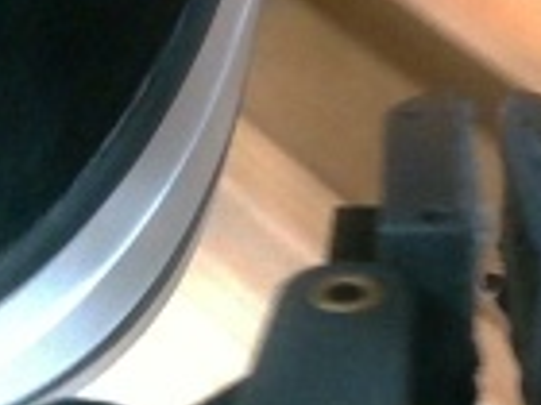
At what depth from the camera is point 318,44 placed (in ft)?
1.138

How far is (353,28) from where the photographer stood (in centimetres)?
34.9

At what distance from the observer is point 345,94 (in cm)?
33.6

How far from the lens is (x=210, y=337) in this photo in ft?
1.005

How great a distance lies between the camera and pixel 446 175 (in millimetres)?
88

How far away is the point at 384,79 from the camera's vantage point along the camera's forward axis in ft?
1.109

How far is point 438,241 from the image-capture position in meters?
0.079

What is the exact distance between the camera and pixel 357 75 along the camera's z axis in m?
0.340

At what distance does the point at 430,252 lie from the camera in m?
0.079
